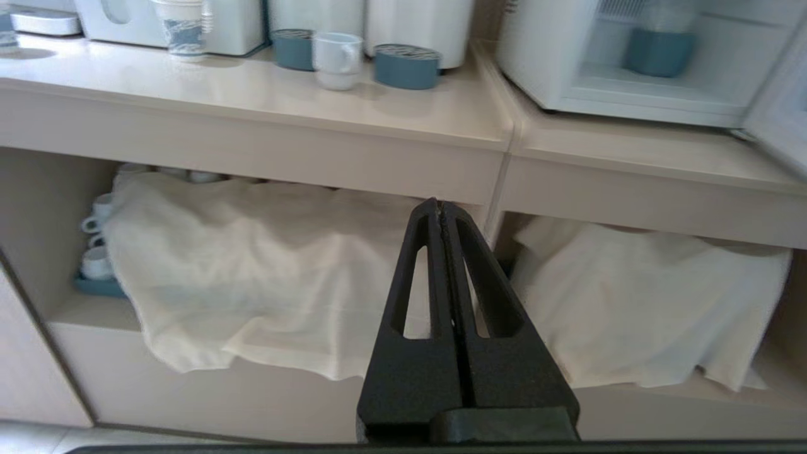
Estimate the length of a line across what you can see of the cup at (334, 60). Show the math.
Physical size ≈ 7.4 cm
Opposite edges: (313, 60), (362, 62)
Size in the image = sqrt((362 - 313)^2 + (62 - 60)^2) = 49 px
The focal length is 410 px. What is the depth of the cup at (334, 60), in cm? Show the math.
Distance = focal length * physical size / size in the image = 410 * 7.4 / 49 = 61.9 cm
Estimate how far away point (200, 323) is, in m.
0.844
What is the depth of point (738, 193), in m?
0.576
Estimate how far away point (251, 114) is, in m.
0.547
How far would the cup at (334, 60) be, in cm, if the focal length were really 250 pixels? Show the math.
Distance = focal length * physical size / size in the image = 250 * 7.4 / 49 = 37.8 cm
